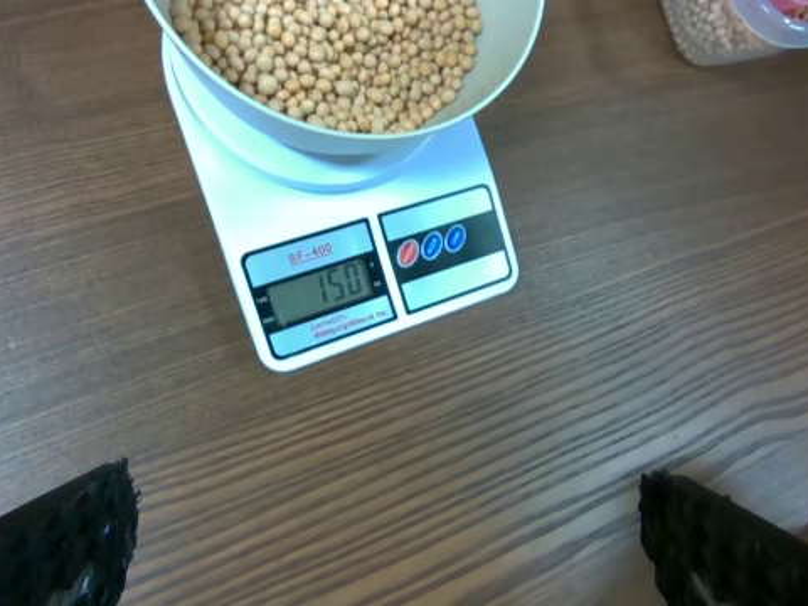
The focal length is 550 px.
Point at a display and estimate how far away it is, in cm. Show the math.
Location: (330, 287)
Edge pixels: (273, 308), (367, 275)
Apparent span = sqrt((367 - 273)^2 + (308 - 275)^2) = 100 px
Actual span ≈ 5.1 cm
Depth = focal length * actual span / apparent span = 550 * 5.1 / 100 = 28.1 cm
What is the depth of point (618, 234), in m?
0.35
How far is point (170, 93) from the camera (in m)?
0.27
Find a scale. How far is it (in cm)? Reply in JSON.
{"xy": [364, 241], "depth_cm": 28.6}
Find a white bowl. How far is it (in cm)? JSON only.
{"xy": [320, 143], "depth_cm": 21.5}
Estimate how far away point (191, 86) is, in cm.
25.1
